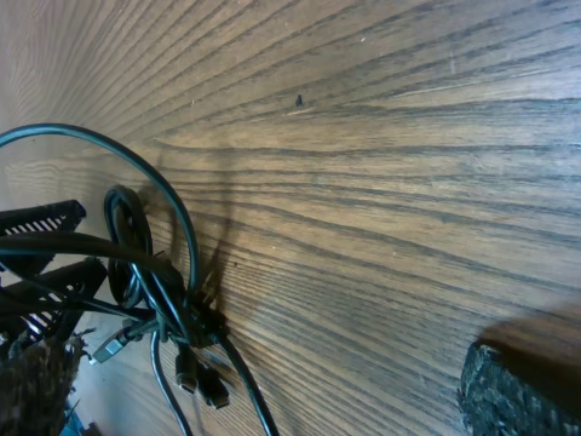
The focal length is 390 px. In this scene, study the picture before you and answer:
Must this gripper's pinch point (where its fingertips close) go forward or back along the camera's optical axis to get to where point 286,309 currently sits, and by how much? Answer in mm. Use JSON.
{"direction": "forward", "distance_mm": 58}

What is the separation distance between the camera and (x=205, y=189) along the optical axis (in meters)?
0.180

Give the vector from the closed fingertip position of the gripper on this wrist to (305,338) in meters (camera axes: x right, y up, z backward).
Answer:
(0.010, -0.011, -0.052)

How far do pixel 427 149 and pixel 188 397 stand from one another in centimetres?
22.4

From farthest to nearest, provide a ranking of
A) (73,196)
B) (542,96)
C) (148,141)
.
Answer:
(73,196) > (148,141) > (542,96)

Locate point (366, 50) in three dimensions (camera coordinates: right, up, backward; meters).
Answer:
(0.020, 0.044, -0.104)

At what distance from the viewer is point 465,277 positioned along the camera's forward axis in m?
0.097

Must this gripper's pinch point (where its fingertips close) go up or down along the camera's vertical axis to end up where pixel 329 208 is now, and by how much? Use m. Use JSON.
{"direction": "up", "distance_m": 0.037}

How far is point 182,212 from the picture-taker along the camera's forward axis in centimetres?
18.5

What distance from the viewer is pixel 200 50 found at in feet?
0.528

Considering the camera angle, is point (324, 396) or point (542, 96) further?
point (324, 396)

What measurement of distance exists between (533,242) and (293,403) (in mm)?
117

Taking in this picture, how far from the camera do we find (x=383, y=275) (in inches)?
4.52

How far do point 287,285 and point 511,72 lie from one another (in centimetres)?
9.9

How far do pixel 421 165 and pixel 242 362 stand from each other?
0.419 ft

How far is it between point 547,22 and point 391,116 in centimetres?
3.7

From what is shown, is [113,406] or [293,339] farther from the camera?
[113,406]

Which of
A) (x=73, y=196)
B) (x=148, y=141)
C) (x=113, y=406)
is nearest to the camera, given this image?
(x=148, y=141)

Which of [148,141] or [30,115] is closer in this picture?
[148,141]

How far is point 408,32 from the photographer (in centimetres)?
9.5

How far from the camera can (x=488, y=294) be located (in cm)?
9.3

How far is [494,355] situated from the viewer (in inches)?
3.39

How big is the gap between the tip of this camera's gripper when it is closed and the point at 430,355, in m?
0.044

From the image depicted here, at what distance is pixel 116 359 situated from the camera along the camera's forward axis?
36.8cm

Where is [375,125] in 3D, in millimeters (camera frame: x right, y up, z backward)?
(23, 25, -106)

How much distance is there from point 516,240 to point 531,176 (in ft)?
0.046

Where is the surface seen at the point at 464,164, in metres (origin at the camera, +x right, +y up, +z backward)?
(0.040, 0.012, -0.091)
